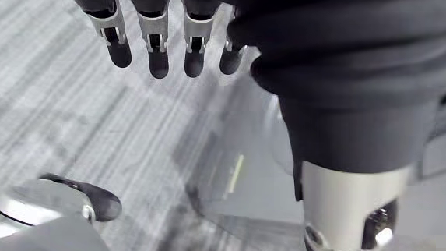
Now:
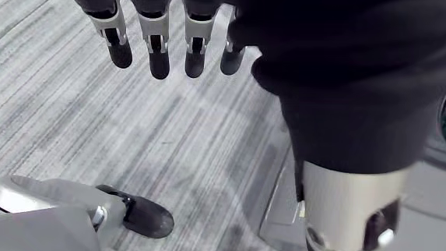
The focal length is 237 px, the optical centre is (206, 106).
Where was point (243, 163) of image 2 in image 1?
[188, 148]
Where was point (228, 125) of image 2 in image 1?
[175, 115]
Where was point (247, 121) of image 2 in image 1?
[191, 110]
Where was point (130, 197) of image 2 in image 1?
[76, 184]
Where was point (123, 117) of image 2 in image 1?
[68, 106]
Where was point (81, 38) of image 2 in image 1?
[19, 23]
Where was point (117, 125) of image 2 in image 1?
[61, 113]
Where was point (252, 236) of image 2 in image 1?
[194, 213]
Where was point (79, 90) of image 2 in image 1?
[18, 78]
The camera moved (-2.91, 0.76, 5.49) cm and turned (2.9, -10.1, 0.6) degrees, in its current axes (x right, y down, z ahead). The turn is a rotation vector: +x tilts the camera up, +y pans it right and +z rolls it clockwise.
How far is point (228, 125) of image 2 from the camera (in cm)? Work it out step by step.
Same point in image 1: (175, 115)
Lens distortion: small
Corrected for the turn = (175, 115) rotated by (-2.9, 10.1, -0.6) degrees = (217, 127)
Shift in x = 217 - 228 = -11 px
Pixels from centre = 217 - 206 = 11 px
Depth = (focal length · move right - pixels from centre · move ahead) / shift = (237 · (-2.91) - 11 · 5.49) / (-11) = (-689.67 - 60.39) / (-11) = -750.06 / (-11) = 68.2 cm
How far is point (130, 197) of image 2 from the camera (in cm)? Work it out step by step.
Same point in image 1: (76, 184)
Lens distortion: small
Corrected for the turn = (76, 184) rotated by (-2.9, 10.1, -0.6) degrees = (125, 192)
Shift in x = 125 - 130 = -5 px, too small to triangulate
Depth ≈ 51.8 cm
